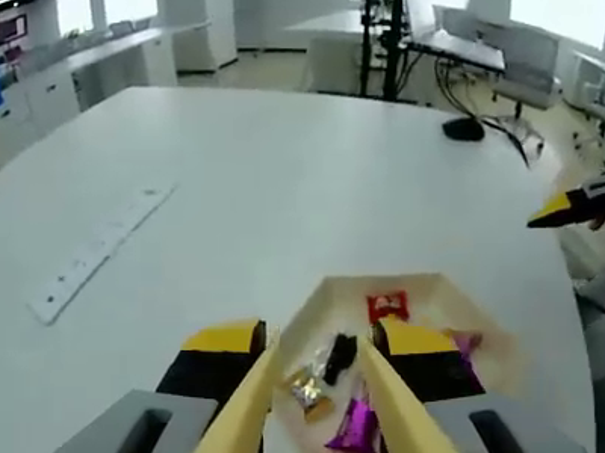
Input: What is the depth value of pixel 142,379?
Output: 24.6 cm
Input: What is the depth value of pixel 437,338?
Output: 8.8 cm
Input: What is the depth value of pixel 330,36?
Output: 182.0 cm
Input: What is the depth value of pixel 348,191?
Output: 45.1 cm
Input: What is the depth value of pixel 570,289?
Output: 28.3 cm
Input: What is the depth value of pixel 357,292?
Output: 30.0 cm
